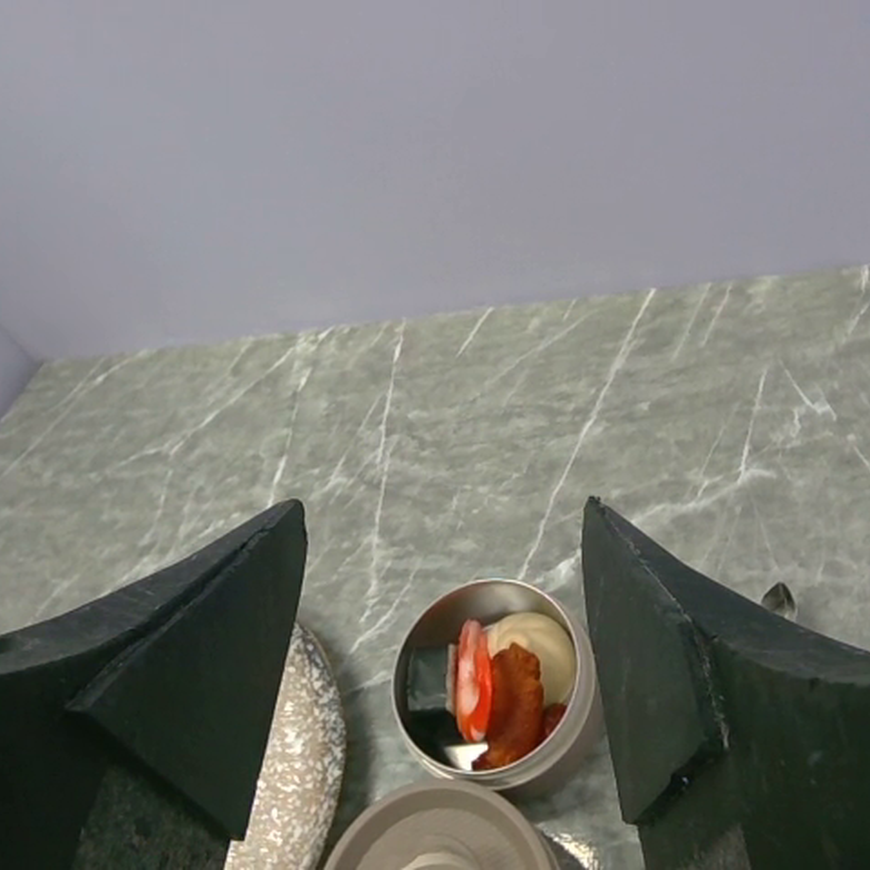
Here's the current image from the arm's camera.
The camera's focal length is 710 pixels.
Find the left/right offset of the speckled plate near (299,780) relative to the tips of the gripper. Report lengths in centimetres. 9.6 centimetres to the left.
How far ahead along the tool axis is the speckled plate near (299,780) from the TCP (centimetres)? 3.1 centimetres.
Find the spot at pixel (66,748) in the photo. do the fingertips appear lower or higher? Higher.
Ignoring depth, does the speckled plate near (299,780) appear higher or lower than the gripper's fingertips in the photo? Lower.
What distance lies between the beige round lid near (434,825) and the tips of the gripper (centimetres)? 25.8 centimetres.
